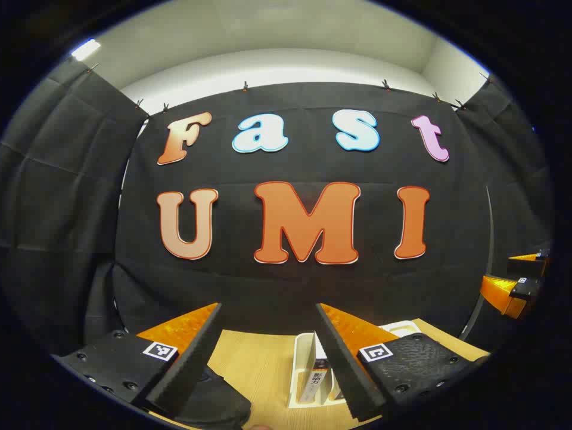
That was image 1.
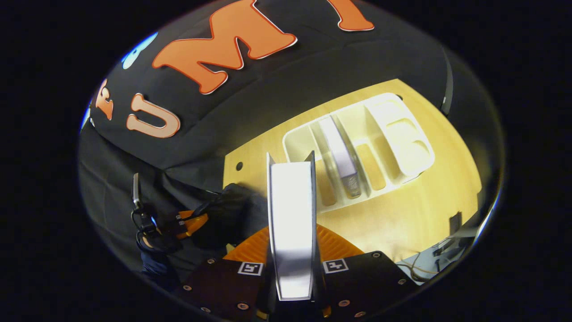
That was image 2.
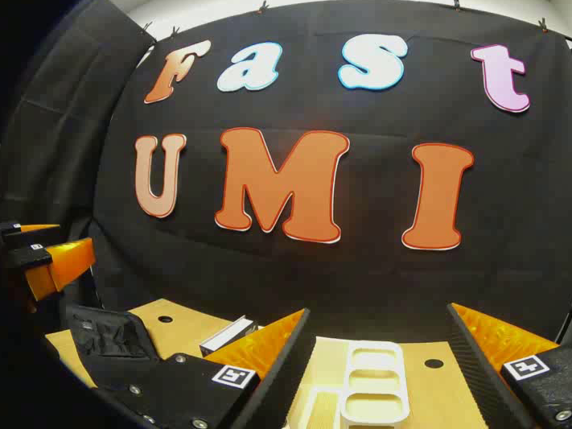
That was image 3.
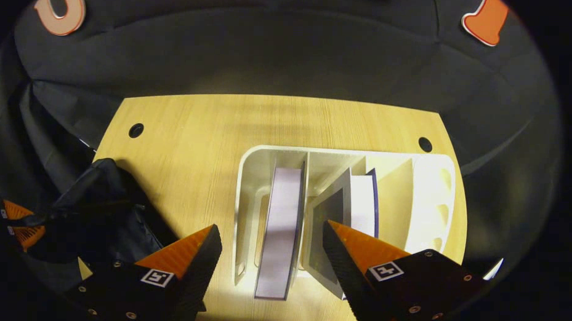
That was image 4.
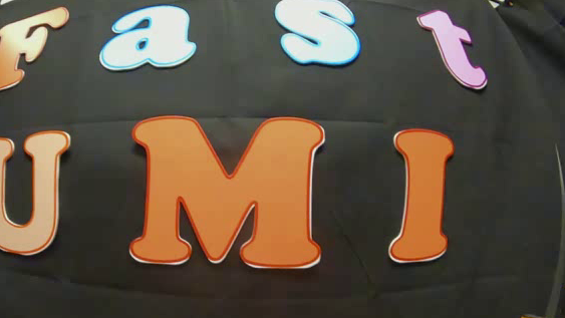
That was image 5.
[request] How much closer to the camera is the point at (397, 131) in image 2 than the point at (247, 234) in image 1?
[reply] 39.9 cm
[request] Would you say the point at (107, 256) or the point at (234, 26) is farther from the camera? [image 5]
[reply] the point at (234, 26)
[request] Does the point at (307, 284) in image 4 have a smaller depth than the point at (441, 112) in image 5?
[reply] yes
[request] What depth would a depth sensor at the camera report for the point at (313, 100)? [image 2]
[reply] about 56.3 cm
